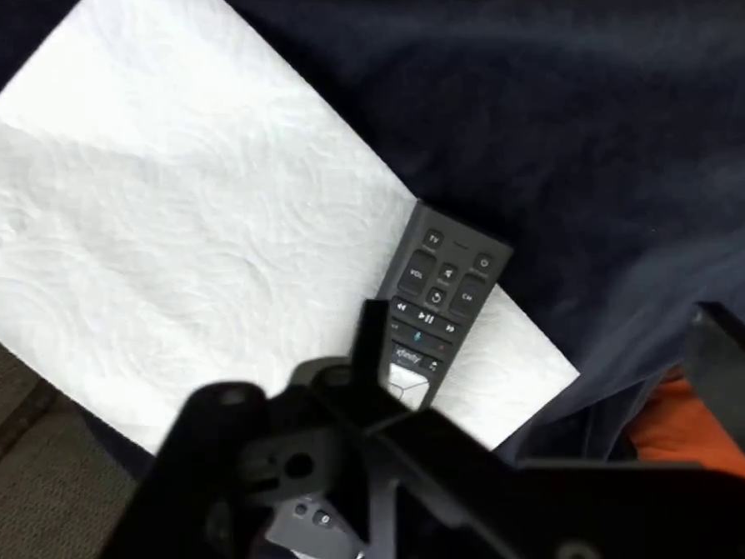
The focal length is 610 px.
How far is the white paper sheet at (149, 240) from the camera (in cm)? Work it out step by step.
Physical size: about 17.6 cm
Edges: (29, 365), (305, 81)
Apparent size = sqrt((305 - 29)^2 + (365 - 81)^2) = 396 px
Distance = focal length * physical size / apparent size = 610 * 17.6 / 396 = 27.1 cm
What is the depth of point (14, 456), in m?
0.344
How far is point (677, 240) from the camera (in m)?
0.321
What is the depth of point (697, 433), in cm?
59.4
